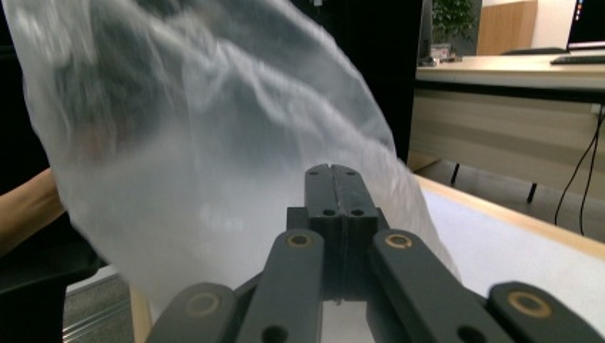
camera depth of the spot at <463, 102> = 61.4 inches
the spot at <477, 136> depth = 60.8 inches
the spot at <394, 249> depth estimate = 2.7 inches
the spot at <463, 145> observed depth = 63.7 inches
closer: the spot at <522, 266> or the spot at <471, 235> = The spot at <522, 266>
